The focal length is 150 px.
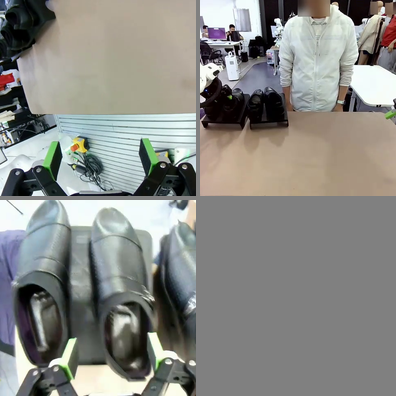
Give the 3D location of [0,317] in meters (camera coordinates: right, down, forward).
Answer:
(-0.590, 0.112, 0.751)

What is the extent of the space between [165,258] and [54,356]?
0.792 feet

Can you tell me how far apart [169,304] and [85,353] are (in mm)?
173

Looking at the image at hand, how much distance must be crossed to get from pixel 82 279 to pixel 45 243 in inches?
3.28

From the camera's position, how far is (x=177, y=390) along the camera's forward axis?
0.29 meters

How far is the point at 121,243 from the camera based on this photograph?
0.20 m

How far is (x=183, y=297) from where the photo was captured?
0.20 meters

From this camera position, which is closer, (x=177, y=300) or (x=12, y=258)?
(x=177, y=300)

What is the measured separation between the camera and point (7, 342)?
2.396 feet

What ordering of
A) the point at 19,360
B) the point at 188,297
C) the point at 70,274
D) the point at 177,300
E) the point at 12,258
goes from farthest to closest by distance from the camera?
the point at 12,258 > the point at 19,360 > the point at 70,274 > the point at 177,300 > the point at 188,297

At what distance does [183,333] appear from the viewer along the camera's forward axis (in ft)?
0.66

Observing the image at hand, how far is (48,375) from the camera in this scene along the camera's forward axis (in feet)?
0.31

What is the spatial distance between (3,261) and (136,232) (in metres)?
0.60

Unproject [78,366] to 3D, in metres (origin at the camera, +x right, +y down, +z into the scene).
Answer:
(-0.046, 0.154, 0.306)

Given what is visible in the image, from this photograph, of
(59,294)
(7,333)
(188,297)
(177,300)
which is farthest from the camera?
(7,333)

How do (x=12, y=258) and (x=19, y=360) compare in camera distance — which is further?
(x=12, y=258)

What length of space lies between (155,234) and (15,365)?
1.77 m

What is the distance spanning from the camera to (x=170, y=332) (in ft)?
0.82

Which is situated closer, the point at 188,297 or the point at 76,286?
the point at 188,297

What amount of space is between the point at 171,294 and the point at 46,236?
0.733 feet

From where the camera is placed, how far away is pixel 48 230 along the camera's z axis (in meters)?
0.21

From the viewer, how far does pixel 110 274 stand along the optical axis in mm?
189

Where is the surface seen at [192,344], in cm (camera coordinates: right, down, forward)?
(13.8, 6.9, 17.8)
